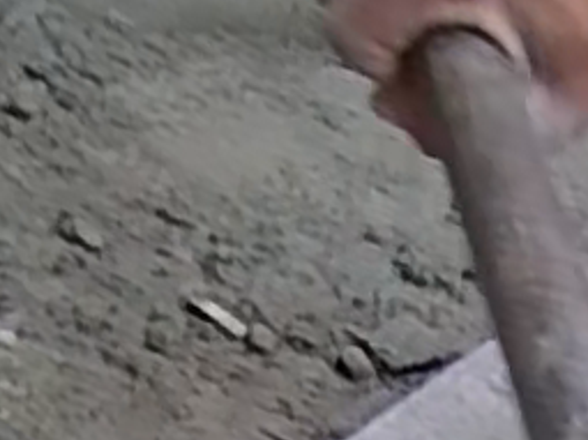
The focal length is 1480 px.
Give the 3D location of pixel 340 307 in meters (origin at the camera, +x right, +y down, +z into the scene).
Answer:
(0.023, 0.043, 0.732)

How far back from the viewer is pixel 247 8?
96.8cm

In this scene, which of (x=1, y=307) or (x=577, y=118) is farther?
(x=1, y=307)

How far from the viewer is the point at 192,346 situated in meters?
0.711

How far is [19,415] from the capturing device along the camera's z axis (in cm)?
67.4

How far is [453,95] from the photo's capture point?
42.0cm

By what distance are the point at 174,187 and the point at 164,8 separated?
19.9 centimetres

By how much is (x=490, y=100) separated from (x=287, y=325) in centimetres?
31.8

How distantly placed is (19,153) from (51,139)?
0.96 inches

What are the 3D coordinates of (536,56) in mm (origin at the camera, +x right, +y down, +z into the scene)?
(72, -49, 434)

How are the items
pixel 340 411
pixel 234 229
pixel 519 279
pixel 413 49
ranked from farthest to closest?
pixel 234 229, pixel 340 411, pixel 413 49, pixel 519 279

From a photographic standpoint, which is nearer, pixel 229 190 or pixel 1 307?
pixel 1 307

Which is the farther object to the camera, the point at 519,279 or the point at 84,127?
the point at 84,127

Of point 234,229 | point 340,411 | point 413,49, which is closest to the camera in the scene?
point 413,49

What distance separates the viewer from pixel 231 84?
3.027 ft

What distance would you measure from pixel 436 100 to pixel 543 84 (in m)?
0.034

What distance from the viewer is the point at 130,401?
0.683 metres

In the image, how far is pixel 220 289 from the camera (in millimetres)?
747

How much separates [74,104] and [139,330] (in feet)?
0.685

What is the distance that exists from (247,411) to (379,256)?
135 mm

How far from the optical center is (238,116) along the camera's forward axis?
902 mm

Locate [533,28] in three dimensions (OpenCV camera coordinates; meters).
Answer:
(0.070, -0.056, 0.429)

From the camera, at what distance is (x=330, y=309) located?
2.400ft
